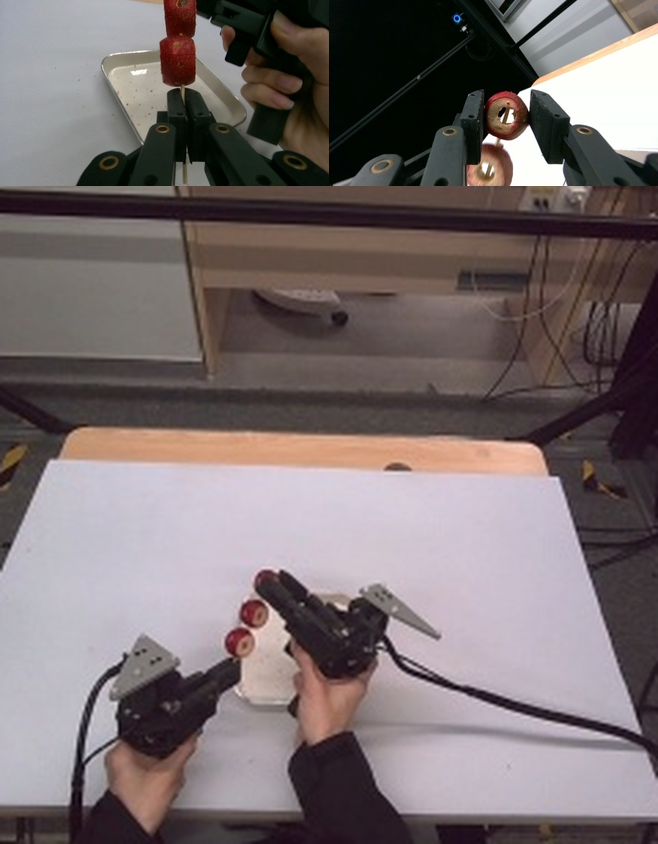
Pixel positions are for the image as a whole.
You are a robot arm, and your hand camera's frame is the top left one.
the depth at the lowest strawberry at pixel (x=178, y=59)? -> roughly 88 millimetres
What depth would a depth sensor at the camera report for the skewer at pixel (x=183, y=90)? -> roughly 98 millimetres
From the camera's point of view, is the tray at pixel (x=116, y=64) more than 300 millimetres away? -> no
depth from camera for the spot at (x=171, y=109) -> roughly 82 millimetres
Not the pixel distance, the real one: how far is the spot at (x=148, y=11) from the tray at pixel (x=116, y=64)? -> roughly 242 millimetres
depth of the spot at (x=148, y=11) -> roughly 402 millimetres
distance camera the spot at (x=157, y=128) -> roughly 70 millimetres
